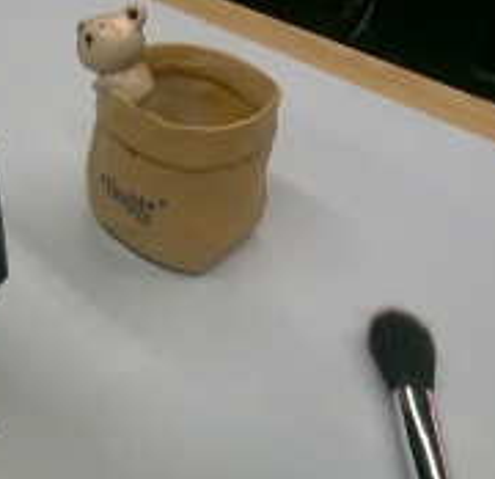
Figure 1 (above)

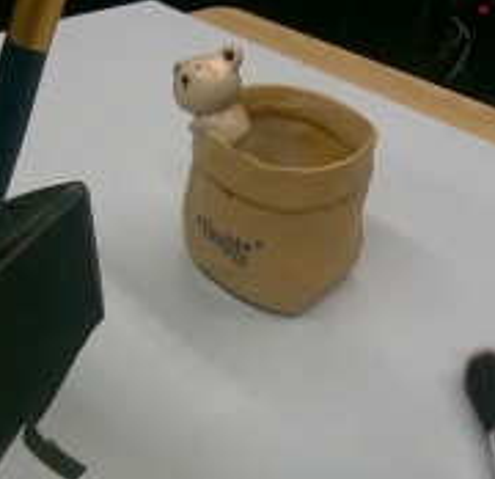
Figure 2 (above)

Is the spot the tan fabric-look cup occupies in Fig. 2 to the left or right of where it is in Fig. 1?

right

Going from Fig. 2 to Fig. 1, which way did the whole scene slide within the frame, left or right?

left

